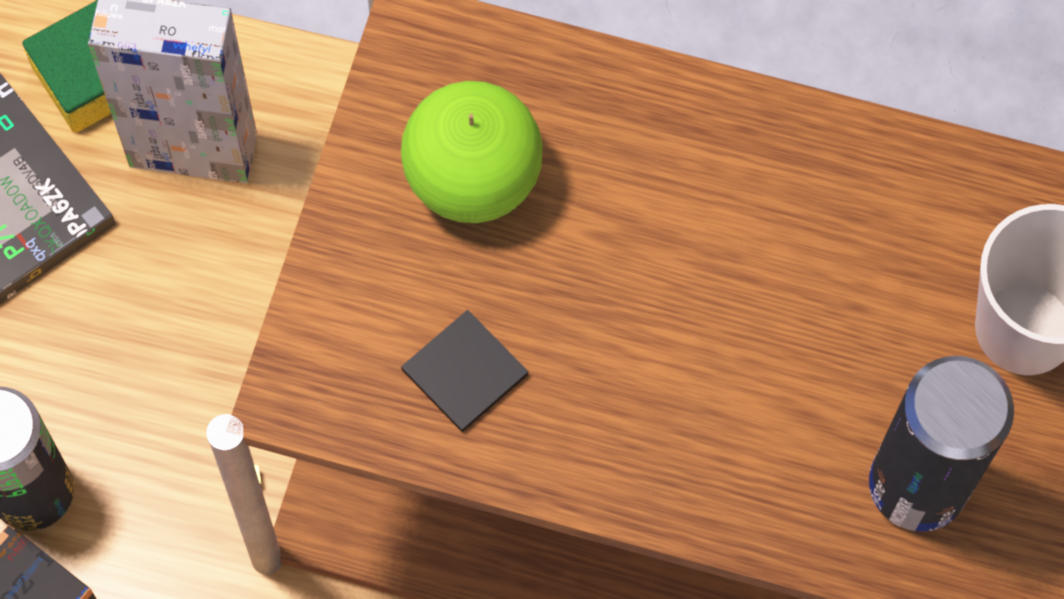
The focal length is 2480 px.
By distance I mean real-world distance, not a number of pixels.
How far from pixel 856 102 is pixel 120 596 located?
0.555 metres

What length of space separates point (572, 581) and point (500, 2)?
3.635 feet

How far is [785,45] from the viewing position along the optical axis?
8.314 feet

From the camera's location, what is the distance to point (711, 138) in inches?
54.91

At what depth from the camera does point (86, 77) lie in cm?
164.8

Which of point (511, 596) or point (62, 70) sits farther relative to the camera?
point (62, 70)

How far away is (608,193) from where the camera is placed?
1382 mm

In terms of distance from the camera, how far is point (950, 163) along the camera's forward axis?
1.391m

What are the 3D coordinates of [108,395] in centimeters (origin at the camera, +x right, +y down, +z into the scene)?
(-27.4, 6.2, 160.6)

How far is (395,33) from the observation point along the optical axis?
4.646 ft

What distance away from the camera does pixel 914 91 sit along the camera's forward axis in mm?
2517

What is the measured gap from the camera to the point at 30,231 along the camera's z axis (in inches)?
64.16

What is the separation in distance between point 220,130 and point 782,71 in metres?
1.048

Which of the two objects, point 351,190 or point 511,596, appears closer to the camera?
point 351,190

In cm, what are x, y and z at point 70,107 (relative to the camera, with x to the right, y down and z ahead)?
(-30.5, -12.7, 164.0)

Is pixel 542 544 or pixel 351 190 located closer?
pixel 351 190

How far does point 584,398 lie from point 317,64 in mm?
451
